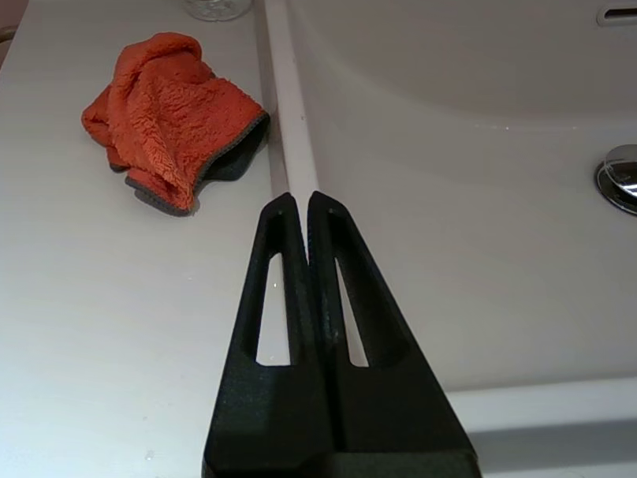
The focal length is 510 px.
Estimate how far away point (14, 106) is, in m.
0.399
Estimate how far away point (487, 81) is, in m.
0.447
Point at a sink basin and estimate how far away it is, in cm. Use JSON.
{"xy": [467, 79], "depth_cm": 44.8}
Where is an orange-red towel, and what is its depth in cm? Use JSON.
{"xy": [177, 125], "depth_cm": 32.2}
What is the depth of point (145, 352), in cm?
27.0
